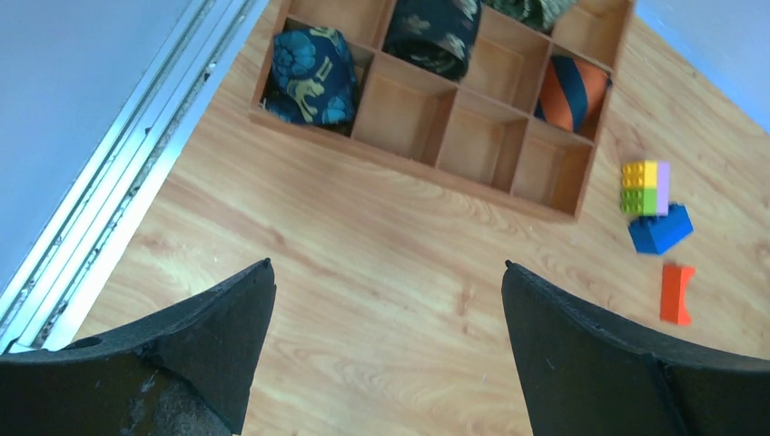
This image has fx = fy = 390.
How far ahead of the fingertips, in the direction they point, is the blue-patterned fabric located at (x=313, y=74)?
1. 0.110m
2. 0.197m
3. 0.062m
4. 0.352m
2
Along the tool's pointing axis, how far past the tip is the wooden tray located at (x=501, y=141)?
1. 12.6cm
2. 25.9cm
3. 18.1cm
2
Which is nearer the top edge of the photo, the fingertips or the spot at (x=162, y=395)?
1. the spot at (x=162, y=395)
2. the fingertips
2
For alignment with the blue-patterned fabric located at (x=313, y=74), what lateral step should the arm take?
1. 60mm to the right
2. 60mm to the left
2
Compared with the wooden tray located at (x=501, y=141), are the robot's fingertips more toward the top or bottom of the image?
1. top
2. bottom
2
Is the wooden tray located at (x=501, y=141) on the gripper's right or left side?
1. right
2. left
1
